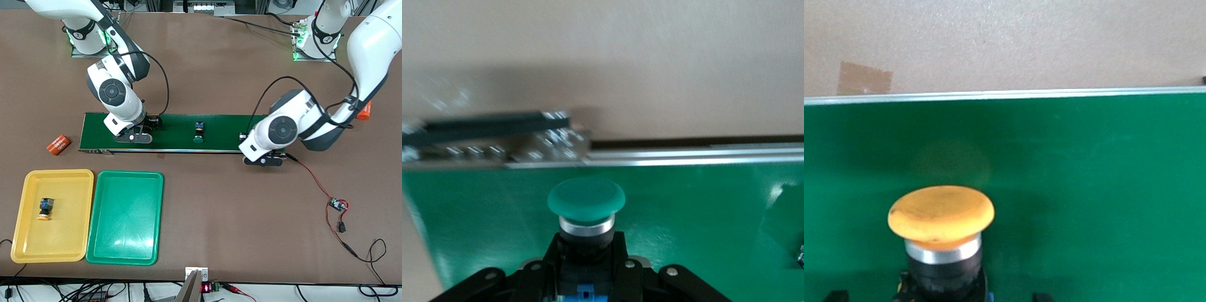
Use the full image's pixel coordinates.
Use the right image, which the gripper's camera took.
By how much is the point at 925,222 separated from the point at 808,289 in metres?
0.077

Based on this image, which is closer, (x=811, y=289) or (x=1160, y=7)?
(x=811, y=289)

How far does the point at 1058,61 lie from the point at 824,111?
12.7cm

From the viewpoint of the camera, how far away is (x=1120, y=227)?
0.518 ft

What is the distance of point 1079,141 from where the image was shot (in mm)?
148

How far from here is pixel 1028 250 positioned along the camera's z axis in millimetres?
157

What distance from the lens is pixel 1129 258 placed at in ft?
0.530

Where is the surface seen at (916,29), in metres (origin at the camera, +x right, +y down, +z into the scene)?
(-0.049, -0.066, 0.201)

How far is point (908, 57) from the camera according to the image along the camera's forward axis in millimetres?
204

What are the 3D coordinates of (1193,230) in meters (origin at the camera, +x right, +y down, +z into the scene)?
(0.079, 0.033, 0.161)

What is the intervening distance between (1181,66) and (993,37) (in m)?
0.105

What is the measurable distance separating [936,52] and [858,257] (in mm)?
116

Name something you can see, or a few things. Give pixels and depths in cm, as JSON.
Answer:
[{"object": "yellow-capped button", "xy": [942, 230], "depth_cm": 12.2}]

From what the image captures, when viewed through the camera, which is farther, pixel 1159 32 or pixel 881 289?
pixel 1159 32

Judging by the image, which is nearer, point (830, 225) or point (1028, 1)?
point (830, 225)

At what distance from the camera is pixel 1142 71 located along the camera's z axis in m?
0.215

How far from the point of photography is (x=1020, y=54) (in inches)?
8.20

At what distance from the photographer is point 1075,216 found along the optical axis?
0.155 meters
